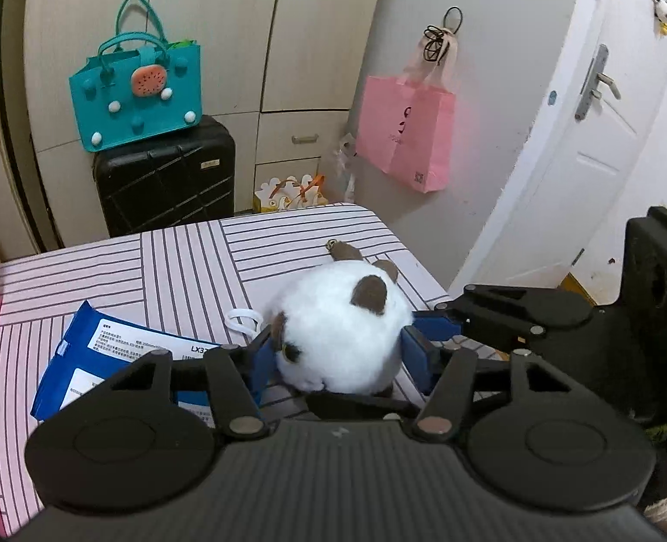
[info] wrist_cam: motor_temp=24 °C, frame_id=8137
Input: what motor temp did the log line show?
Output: the log line shows a motor temp of 24 °c.
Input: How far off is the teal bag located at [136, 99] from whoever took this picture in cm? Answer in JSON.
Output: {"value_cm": 50.9}
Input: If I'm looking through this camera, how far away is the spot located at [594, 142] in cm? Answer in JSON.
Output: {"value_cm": 63.3}
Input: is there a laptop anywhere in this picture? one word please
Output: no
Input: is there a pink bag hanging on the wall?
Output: yes, it's hanging from a hook
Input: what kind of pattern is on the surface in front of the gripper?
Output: it's a pale surface covered in dark stripes running in different directions.
